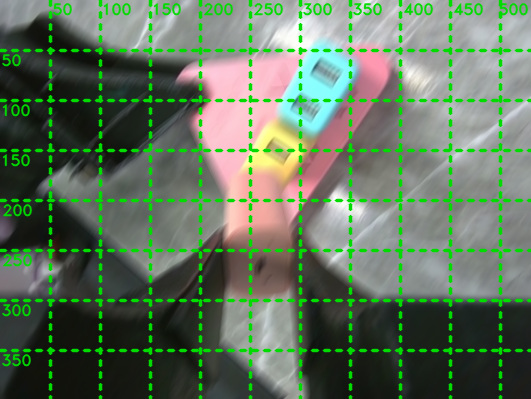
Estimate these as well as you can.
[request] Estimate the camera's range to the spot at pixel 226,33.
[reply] Looks like 26.8 cm.
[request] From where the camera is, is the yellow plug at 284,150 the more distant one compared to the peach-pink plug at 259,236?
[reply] yes
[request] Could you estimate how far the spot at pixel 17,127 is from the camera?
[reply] Roughly 20.7 cm from the viewpoint.
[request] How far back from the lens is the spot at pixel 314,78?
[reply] 15.0 cm or so.
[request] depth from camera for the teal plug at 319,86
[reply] That's 15.1 cm.
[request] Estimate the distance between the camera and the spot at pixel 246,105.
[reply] Somewhere near 20.8 cm.
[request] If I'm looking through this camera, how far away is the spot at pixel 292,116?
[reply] I'd say 15.8 cm.
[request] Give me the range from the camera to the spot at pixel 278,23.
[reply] It's 24.4 cm away.
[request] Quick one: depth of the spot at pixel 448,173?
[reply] The depth is 20.0 cm.
